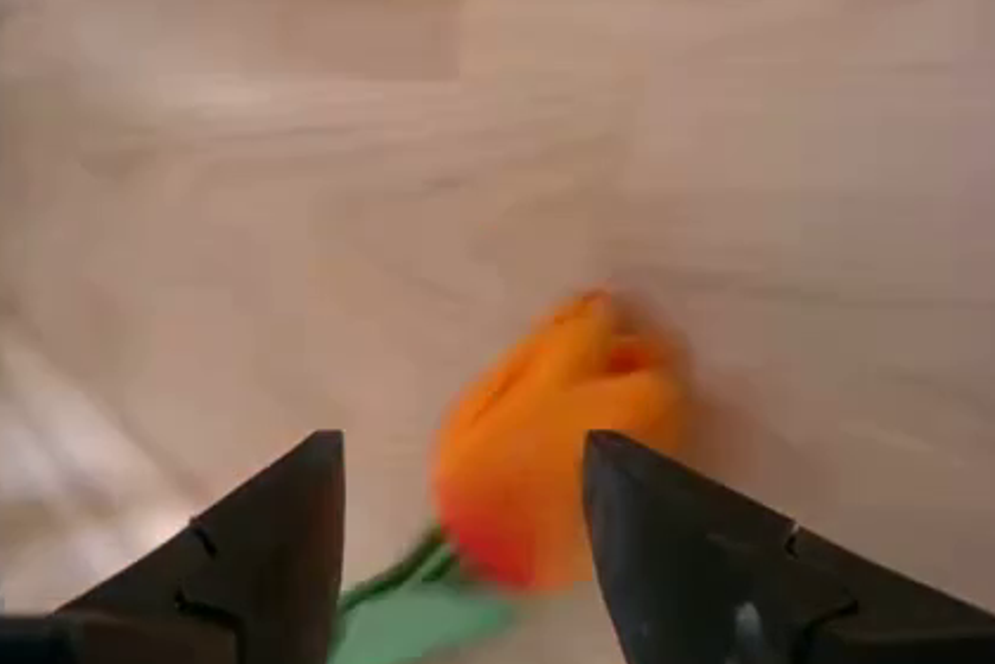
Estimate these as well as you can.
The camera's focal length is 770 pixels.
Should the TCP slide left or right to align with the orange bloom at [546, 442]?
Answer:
Looks like right.
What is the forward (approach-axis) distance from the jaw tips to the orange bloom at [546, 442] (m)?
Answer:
Something like 0.007m.
